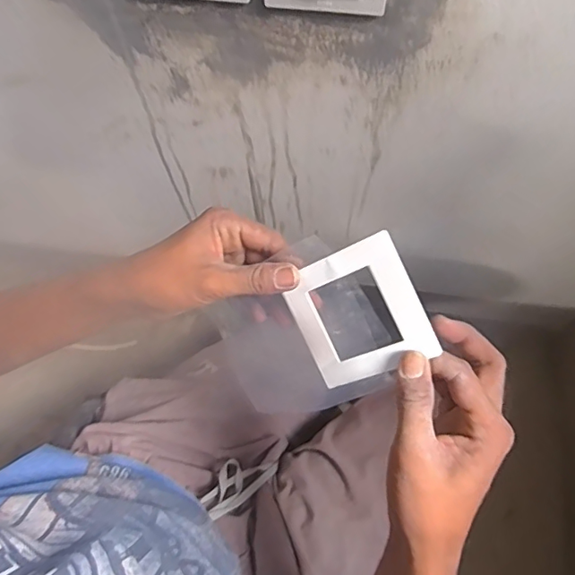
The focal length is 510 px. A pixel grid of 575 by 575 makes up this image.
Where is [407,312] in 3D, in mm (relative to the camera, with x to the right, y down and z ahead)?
(77, 16, 326)

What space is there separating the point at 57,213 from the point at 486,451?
1.911ft

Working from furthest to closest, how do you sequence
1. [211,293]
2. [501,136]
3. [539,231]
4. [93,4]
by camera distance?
[539,231], [501,136], [93,4], [211,293]

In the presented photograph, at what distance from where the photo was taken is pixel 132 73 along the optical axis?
17.68 inches

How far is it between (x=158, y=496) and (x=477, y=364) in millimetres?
307

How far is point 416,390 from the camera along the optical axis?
31.4 cm

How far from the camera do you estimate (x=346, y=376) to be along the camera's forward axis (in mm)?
353

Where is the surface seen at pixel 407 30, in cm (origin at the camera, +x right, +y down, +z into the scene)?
(8.6, -18.4, 36.7)

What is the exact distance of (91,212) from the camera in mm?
639

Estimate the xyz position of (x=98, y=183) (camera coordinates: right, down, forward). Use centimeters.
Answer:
(-22.1, -12.2, 59.7)

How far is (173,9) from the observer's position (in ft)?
1.236

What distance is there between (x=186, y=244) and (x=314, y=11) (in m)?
0.187

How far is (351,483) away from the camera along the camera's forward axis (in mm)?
548

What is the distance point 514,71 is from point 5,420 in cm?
91.8

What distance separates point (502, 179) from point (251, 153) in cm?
25.5

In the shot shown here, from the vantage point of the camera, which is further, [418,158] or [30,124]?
[30,124]

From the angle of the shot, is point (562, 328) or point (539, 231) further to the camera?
point (562, 328)

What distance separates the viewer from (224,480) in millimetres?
545

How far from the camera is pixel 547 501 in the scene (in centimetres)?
85.0

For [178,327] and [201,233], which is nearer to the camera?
[201,233]

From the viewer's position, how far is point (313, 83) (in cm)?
42.6

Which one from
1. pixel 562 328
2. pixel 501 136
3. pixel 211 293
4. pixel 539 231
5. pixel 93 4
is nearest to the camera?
pixel 211 293

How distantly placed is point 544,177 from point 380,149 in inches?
6.50
